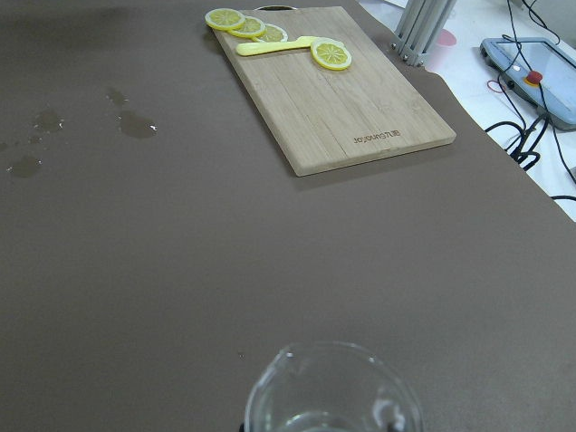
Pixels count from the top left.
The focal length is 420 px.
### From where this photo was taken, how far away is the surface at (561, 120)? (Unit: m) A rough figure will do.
0.81

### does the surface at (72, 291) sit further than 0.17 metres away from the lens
yep

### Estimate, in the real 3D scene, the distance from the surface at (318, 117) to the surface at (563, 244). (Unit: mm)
331

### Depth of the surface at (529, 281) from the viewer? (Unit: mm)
451

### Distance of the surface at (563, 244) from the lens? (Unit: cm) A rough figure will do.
49

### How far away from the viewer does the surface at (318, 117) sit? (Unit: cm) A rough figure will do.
53

